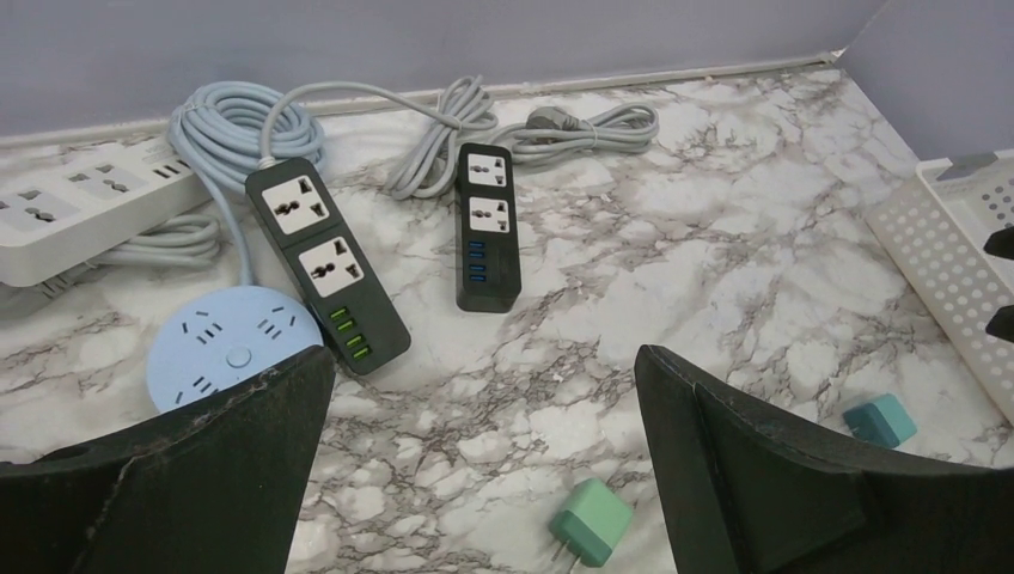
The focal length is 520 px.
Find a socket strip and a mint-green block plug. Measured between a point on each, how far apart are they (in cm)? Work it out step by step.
Socket strip: at (75, 208), depth ≈ 32.0 cm
Mint-green block plug: at (593, 519), depth ≈ 35.4 cm
Difference in the image plane ≈ 38.9 cm
Depth difference = 35.4 - 32.0 = 3.4 cm
Straight-line distance = sqrt(difference in the image plane^2 + depth difference^2) = sqrt(38.9^2 + 3.4^2) = 39.0 cm
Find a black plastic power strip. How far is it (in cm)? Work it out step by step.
Location: (304, 226)
Edges: (270, 167), (383, 363)
Size in pixels = sqrt((383 - 270)^2 + (363 - 167)^2) = 226 px
Real size ≈ 15.7 cm
Depth = focal length * real size / size in pixels = 520 * 15.7 / 226 = 36.1 cm
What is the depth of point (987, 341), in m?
0.525
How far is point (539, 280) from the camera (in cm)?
46.5
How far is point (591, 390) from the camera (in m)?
0.429
